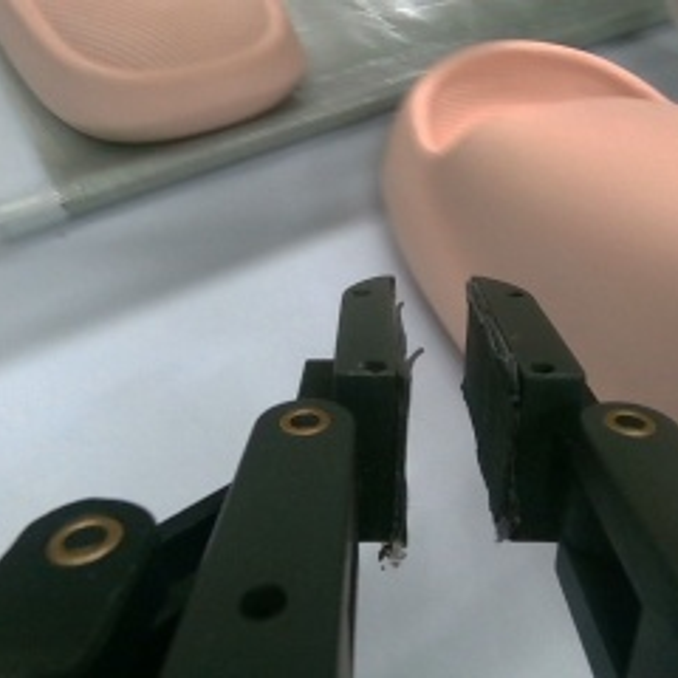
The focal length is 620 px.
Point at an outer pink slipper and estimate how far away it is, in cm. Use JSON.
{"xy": [145, 69], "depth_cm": 17.5}
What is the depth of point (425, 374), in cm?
16.8
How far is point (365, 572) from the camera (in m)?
0.139
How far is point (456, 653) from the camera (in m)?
0.132
